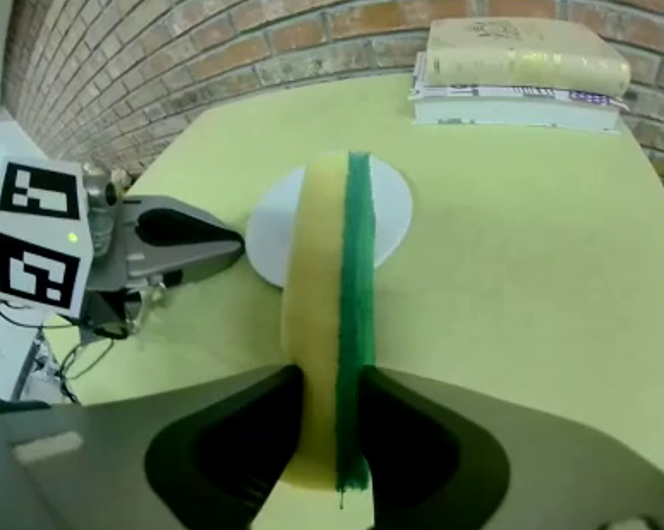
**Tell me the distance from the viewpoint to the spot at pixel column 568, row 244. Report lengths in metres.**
0.151 metres or so.

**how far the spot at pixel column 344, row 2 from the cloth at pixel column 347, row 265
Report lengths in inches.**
Approximately 17.2 inches.

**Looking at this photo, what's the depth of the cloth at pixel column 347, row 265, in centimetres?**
Estimated at 11.0 centimetres.

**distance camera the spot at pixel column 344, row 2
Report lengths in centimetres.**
Around 28.6 centimetres.

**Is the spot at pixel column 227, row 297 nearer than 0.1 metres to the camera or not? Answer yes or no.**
No.

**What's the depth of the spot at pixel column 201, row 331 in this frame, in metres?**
About 0.213 metres from the camera.

